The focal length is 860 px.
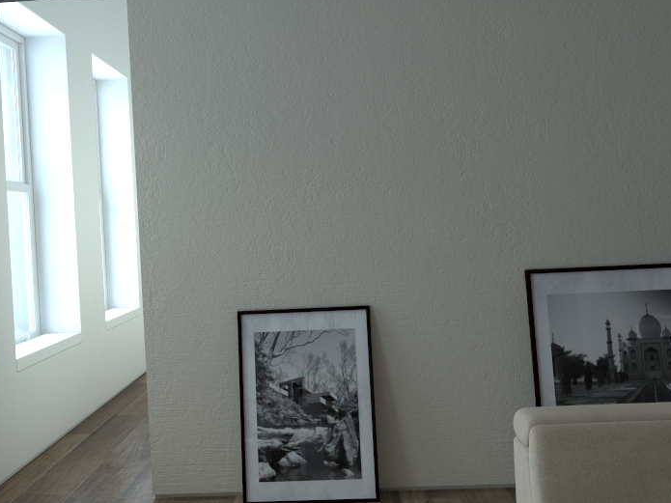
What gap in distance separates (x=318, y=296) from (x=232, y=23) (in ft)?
4.97

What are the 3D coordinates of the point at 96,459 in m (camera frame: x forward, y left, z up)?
(5.39, 1.53, -1.32)

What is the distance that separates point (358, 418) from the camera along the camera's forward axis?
4.44 meters

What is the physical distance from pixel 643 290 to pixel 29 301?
172 inches

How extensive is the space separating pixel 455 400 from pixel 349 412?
1.87ft

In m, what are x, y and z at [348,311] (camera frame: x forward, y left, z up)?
(4.52, -0.06, -0.31)

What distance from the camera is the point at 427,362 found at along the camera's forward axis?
14.9ft

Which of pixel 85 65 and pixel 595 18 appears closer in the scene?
pixel 595 18

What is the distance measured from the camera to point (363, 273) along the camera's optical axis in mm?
4535

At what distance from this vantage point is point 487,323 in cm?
454

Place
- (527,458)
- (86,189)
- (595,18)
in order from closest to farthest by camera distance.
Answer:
(527,458)
(595,18)
(86,189)

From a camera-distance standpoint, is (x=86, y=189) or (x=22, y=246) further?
(x=86, y=189)

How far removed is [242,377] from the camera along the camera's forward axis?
4473mm

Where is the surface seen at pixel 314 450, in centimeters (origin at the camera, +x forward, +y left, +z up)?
(442, 11, -102)

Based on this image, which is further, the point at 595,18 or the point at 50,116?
the point at 50,116

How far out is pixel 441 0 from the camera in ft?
14.7

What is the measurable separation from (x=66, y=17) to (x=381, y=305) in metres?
3.75

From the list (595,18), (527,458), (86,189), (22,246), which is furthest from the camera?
(86,189)

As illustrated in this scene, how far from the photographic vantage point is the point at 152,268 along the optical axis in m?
4.53

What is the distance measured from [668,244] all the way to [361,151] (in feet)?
5.42

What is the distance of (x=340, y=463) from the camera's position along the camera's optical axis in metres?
4.41

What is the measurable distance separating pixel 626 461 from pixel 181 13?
10.1 feet

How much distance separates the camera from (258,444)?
443 centimetres
